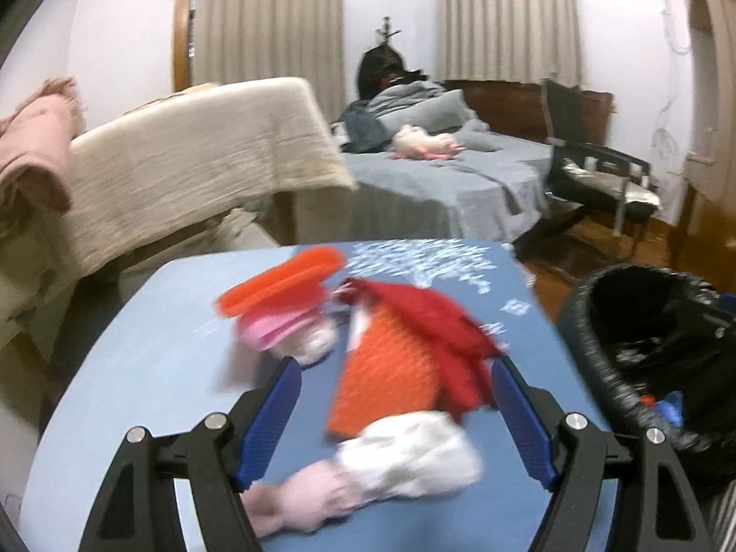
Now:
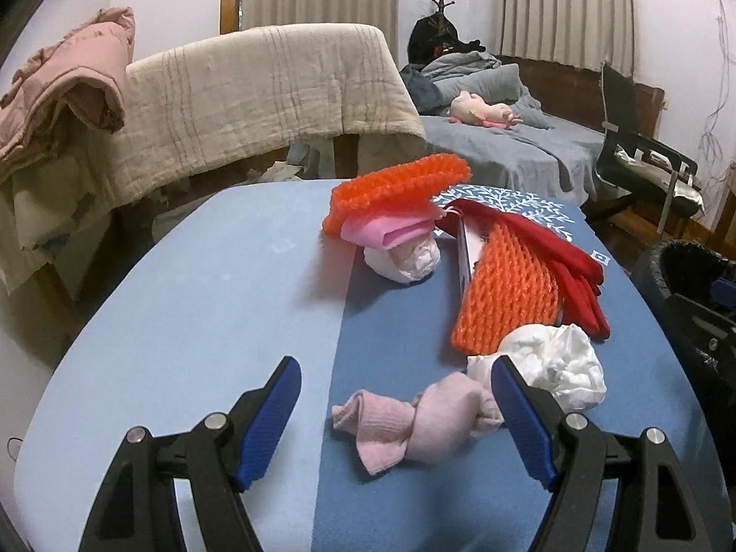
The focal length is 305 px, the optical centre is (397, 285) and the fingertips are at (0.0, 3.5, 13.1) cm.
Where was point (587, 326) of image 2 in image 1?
[460, 408]
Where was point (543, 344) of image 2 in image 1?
[393, 439]
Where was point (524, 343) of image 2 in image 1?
[377, 438]
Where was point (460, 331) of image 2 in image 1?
[333, 420]
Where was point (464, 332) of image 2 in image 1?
[337, 420]
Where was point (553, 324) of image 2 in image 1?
[425, 409]
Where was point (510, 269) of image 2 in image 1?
[384, 356]
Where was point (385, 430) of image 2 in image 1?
[258, 508]
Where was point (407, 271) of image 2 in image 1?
[302, 355]
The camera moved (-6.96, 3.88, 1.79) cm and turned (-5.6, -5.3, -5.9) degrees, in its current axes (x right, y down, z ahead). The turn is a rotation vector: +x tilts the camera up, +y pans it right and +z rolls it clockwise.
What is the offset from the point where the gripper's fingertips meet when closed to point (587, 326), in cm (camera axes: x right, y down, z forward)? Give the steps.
Match in image 1: (460, 408)
Lens distortion: too large to triangulate
Estimated depth ≈ 16.7 cm
Right of the camera ≈ 12.2 cm
Down from the camera ≈ 2.7 cm
Offset = (right, down, depth) - fingertips = (12.2, 2.7, 16.7) - (0.0, 3.5, 13.1) = (12.2, -0.8, 3.6) cm
Between the fingers? no
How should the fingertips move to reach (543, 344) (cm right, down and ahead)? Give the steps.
Match in image 1: (393, 439)
Lens distortion: too large to triangulate
Estimated depth ≈ 14.3 cm
Right of the camera ≈ 7.6 cm
Down from the camera ≈ 3.0 cm
Offset = (right, down, depth) - fingertips = (7.6, 3.0, 14.3) - (0.0, 3.5, 13.1) = (7.6, -0.5, 1.2) cm
Between the fingers? no
